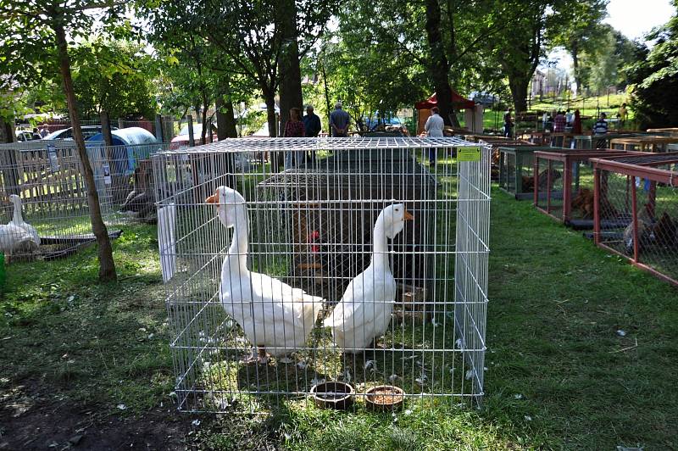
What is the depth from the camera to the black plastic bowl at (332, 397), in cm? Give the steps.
Opposite edges: (310, 392), (354, 396)
Physical size across the line of sight ≈ 30.6 cm
Apparent size = √((354 − 310)² + (396 − 392)²) = 44 px
Focal length ≈ 530 px
Depth = focal length × physical size / apparent size = 530 × 30.6 / 44 = 368.6 cm
